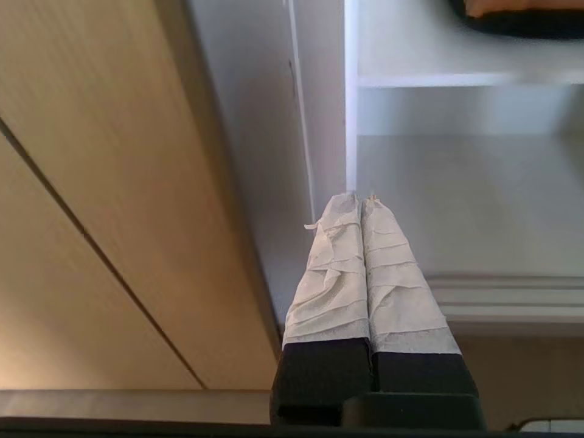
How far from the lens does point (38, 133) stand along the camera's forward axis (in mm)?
292

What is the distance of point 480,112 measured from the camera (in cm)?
114.1

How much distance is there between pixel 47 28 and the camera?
0.242 m

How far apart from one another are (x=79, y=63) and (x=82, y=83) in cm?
1.4

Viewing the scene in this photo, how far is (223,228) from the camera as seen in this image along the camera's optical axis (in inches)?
14.15

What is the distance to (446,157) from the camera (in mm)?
1159

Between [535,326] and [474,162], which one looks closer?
[535,326]

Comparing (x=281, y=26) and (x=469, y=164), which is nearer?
(x=281, y=26)

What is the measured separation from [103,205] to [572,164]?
48.55 inches

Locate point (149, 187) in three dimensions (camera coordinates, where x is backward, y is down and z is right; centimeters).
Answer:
(-32.7, -2.5, -11.4)

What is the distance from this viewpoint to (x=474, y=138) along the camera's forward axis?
1199 millimetres

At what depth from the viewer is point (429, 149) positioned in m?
1.187

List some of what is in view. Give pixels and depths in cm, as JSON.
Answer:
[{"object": "bottom shelf", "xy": [507, 201], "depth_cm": 103.6}]

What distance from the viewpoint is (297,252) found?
0.645m

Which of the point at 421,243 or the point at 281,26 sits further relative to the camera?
the point at 421,243

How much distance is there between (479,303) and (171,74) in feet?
2.638

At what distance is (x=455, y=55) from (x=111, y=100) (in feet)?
1.564

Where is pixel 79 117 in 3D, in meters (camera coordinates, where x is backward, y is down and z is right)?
(-0.283, -0.070, -0.146)
